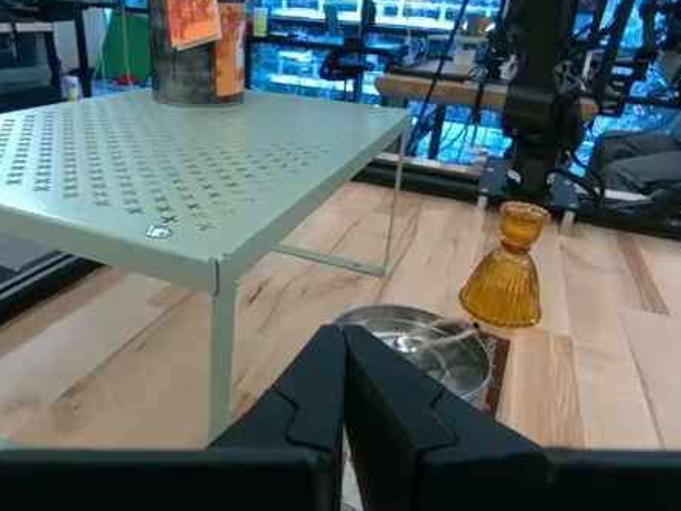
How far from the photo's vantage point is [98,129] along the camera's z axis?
0.932ft

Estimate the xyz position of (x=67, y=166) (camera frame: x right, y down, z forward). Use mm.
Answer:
(-125, -40, 220)

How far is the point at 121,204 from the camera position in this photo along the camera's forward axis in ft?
0.608

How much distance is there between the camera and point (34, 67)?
2.867m

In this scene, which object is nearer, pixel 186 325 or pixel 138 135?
pixel 138 135

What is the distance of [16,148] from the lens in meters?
0.236

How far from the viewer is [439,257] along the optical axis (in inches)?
21.07

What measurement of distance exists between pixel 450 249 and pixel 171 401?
0.353 meters

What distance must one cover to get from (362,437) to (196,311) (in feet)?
1.090

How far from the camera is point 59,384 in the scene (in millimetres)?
302

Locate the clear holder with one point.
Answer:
[506, 278]

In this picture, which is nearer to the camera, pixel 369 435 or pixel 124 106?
pixel 369 435

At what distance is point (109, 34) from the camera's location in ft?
11.309

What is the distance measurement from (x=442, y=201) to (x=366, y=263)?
237 mm

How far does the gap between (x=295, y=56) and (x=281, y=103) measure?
349.1 cm

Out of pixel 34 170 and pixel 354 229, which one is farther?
pixel 354 229

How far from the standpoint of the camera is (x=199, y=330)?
1.224 feet

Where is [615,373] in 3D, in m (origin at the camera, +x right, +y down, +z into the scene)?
(0.201, 0.087, 0.383)
